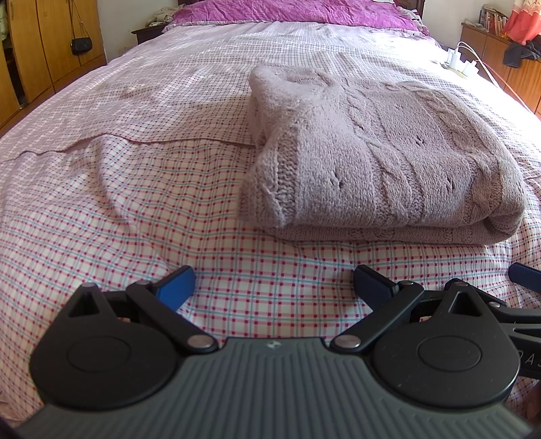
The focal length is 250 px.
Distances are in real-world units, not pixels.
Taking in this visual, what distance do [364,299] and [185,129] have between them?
20.7 cm

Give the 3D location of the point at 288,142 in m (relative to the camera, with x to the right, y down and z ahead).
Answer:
(0.007, -0.029, 0.109)

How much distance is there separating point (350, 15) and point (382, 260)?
5.565 feet

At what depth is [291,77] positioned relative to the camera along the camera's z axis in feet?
0.68

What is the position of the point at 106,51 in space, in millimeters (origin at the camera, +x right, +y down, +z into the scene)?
(-1764, -1656, 1804)

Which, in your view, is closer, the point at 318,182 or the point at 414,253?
the point at 318,182

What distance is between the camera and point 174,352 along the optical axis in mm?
54

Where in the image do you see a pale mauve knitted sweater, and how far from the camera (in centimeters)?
(379,159), 12.0 centimeters

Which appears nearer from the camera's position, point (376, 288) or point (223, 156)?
point (376, 288)

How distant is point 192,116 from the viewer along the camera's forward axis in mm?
243

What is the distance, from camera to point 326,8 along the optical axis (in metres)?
1.19

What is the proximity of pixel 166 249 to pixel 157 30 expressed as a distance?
2.06m

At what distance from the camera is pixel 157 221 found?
0.15 metres

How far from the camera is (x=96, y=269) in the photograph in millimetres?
124

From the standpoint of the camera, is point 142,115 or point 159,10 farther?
point 159,10

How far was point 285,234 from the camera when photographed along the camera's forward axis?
13.7 cm

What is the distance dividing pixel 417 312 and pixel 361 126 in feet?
0.38

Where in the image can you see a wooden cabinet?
(497,51)

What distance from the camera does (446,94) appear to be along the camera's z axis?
0.581 ft

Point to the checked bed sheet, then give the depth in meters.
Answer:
(135, 203), 0.158 meters
